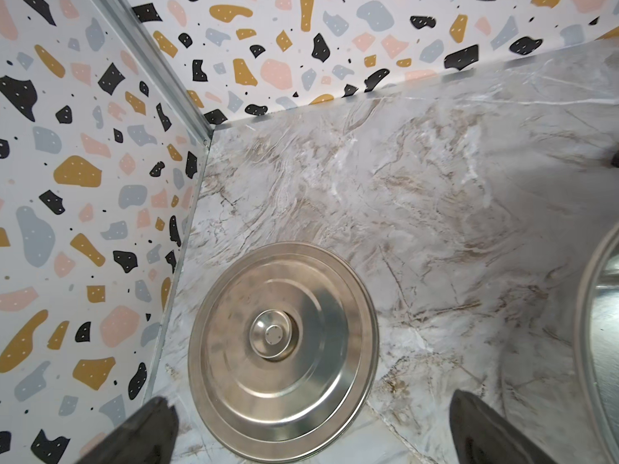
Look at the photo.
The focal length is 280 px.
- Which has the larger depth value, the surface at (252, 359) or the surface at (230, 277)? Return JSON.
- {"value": "surface at (230, 277)"}
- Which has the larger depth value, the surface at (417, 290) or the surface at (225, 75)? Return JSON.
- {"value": "surface at (225, 75)"}
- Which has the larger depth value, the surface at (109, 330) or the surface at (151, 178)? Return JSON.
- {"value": "surface at (151, 178)"}
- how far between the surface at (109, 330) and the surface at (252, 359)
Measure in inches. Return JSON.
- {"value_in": 8.7}
